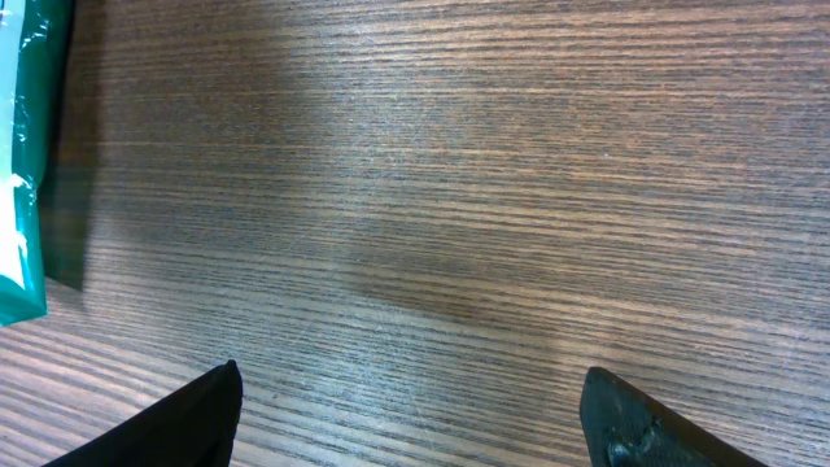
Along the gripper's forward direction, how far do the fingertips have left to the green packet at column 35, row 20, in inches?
2.8 in.

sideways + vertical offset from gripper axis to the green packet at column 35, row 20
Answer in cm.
Left 11.6 cm; up 7.7 cm.

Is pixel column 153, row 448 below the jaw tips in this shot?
Yes.

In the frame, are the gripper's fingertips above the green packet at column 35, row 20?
No.

